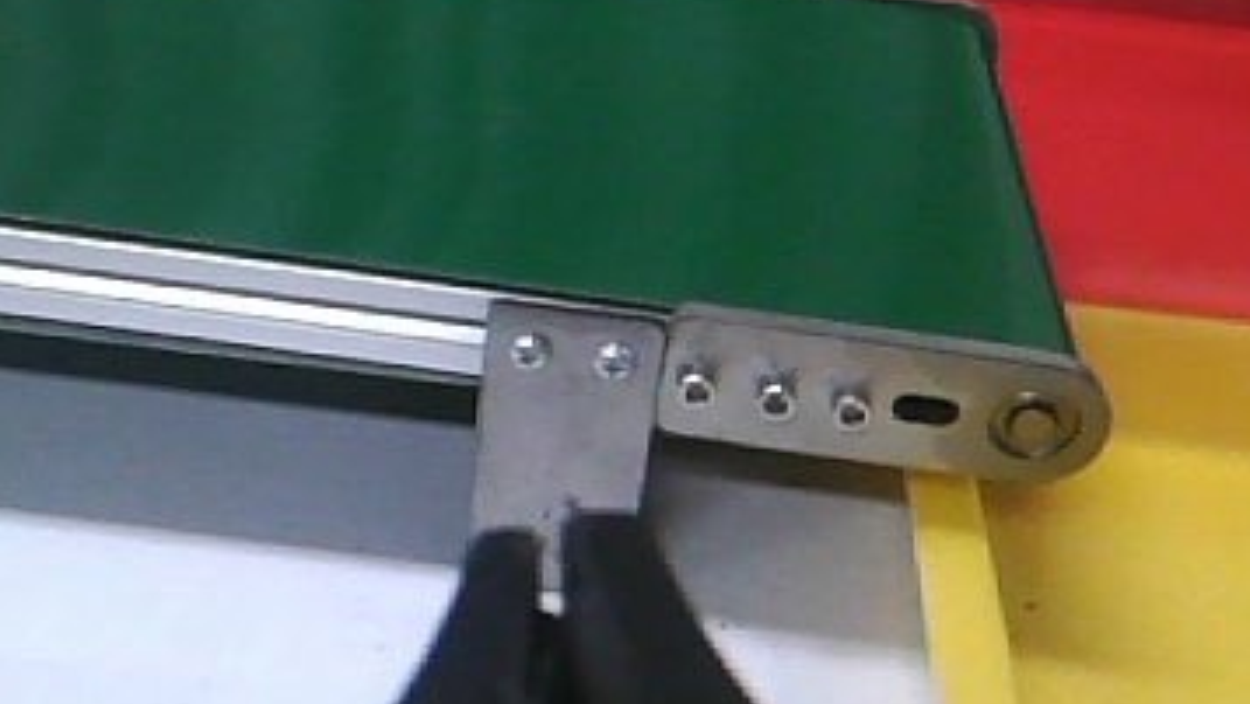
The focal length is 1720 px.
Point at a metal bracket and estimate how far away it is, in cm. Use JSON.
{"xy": [565, 411], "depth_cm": 32.6}
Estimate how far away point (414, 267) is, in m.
0.321
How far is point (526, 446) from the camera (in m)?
0.331
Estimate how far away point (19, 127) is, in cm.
34.9
